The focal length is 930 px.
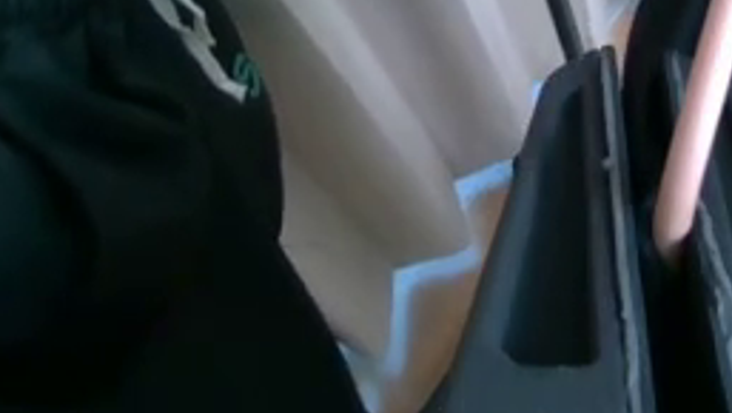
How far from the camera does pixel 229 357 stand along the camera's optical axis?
21.03 inches

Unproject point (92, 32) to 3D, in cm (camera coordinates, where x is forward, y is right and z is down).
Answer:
(44.8, -12.0, -8.0)

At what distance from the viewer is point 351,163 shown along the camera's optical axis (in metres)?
1.154

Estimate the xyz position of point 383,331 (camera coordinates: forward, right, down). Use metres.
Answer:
(1.384, 0.032, 0.180)

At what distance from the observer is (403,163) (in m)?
1.238

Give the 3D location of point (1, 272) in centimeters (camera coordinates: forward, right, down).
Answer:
(36.3, -12.4, 2.2)

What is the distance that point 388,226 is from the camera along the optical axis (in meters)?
1.296

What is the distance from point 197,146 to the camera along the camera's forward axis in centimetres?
48.2

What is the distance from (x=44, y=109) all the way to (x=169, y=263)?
8.8 centimetres

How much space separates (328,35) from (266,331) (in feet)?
1.661

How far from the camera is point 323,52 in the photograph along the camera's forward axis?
1005mm

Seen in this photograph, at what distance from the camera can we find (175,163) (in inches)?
18.09

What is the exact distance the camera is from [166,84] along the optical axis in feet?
1.680

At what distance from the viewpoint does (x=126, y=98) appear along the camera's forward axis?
0.465m
